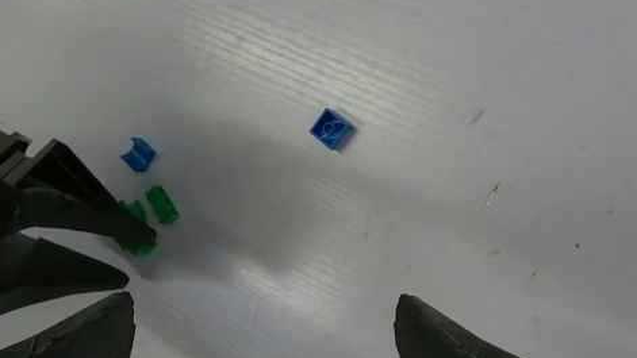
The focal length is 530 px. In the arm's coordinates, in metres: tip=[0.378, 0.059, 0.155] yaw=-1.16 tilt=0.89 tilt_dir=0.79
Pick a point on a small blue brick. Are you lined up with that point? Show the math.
Small blue brick: at (332, 127)
Going straight down, the gripper lands at: (389, 258)
Offset right in the image ≈ -0.030 m
Offset up in the image ≈ 0.069 m
Image right, in the arm's axes = (cos(yaw), sin(yaw)) = (cos(-1.16), sin(-1.16)) = (0.399, -0.917)
Image up, in the arm's axes = (-sin(yaw), cos(yaw)) = (0.917, 0.399)
Move = offset right · image right + offset up · image up = -0.030 · (0.399, -0.917) + 0.069 · (0.917, 0.399) = (0.051, 0.055) m
Target = tip + move = (0.378, 0.059) + (0.051, 0.055) = (0.429, 0.114) m
Length of the move = √(0.051² + 0.055²) = 0.075 m
Lined up (within 0.02 m)? 0.075 ≥ 0.02, so no
